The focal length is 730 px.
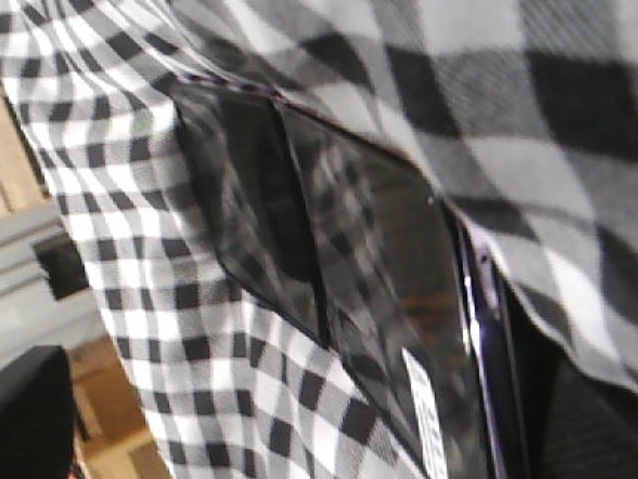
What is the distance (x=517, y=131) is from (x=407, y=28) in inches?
0.62

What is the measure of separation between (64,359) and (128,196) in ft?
0.485

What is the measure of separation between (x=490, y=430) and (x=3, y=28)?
0.797 feet

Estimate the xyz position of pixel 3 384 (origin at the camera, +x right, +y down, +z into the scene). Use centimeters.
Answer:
(-4.2, 1.9, 9.9)

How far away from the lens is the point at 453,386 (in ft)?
0.375

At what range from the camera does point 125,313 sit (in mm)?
274

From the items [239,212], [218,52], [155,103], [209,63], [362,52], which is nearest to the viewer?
[362,52]

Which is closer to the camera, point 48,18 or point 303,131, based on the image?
point 303,131

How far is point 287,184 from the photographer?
163 millimetres

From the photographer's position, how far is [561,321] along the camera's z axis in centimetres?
8.9

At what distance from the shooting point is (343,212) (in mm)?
141

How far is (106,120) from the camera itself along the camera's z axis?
0.818ft

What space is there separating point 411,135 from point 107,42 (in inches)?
6.60

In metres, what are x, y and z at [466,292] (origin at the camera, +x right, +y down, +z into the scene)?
(0.021, 0.007, 0.104)

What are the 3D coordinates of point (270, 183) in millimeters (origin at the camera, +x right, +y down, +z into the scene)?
(-11, -13, 169)

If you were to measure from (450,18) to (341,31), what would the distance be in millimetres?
18

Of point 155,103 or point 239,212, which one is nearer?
point 239,212

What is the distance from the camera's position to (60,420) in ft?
0.361

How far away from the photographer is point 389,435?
0.174 m

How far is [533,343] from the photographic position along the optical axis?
107mm

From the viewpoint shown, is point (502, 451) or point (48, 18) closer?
point (502, 451)

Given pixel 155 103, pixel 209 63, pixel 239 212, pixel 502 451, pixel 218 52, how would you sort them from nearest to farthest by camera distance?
pixel 502 451 → pixel 218 52 → pixel 209 63 → pixel 239 212 → pixel 155 103
